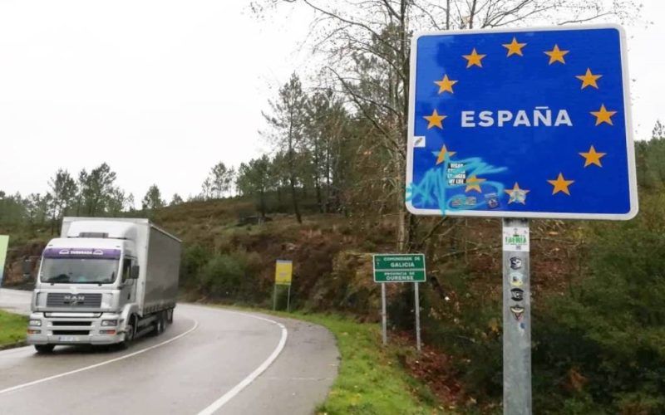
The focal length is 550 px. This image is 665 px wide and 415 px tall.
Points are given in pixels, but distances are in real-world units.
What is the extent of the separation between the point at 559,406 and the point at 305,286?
32.5 m

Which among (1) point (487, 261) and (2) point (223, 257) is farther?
(2) point (223, 257)

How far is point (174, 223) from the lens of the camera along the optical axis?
77500 millimetres

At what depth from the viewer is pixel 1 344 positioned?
56.1ft

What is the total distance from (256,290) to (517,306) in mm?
47308

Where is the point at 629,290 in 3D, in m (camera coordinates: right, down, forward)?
(5.61, 1.56, 10.35)

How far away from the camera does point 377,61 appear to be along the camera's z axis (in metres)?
18.2

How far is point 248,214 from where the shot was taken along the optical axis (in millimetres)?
73438

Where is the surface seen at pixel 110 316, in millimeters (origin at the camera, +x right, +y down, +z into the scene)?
(-6100, 2999, 15047)

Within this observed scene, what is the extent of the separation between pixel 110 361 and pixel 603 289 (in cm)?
1151

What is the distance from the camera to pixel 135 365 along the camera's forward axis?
13.1 meters

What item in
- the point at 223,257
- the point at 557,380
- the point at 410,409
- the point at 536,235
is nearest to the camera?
the point at 410,409

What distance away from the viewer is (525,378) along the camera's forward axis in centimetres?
256

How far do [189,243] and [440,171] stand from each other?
61315 millimetres

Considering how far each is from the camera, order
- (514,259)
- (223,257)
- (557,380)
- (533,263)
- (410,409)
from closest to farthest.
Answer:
(514,259), (410,409), (557,380), (533,263), (223,257)

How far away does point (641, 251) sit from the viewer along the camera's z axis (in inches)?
411

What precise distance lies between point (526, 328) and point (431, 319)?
57.7 feet

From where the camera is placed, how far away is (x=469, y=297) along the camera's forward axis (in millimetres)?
16547

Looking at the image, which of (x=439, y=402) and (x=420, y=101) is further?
(x=439, y=402)

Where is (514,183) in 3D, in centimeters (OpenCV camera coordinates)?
(92, -12, 278)

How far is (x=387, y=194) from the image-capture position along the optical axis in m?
18.7

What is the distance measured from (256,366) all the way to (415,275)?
5943 millimetres
